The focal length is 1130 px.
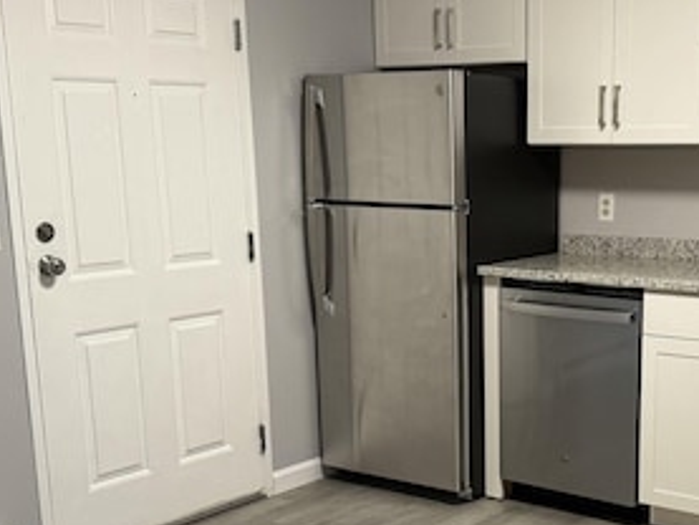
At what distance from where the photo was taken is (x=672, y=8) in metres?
3.84

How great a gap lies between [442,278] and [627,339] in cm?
72

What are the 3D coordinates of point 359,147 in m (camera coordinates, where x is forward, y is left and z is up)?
(4.26, -0.05, 0.42)

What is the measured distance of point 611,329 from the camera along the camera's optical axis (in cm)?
381

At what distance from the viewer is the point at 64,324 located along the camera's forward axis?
12.3 feet

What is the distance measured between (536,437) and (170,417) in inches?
51.6

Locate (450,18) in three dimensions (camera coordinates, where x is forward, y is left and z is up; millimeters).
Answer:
(4493, -400, 935)

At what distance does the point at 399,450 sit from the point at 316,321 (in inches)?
24.3

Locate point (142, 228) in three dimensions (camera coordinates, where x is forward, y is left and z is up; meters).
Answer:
(3.97, 0.68, 0.10)

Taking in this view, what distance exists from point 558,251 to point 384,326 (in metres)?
0.83

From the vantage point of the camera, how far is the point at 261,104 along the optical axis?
433 centimetres

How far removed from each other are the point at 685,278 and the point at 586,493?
85 cm

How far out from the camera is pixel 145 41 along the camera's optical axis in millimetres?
3964

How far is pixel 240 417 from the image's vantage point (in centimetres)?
431

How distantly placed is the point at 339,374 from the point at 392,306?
1.32ft

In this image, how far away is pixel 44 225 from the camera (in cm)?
369

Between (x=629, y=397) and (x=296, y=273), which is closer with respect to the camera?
(x=629, y=397)

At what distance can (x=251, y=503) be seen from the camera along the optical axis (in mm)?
4332

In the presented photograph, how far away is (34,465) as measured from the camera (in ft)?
12.1
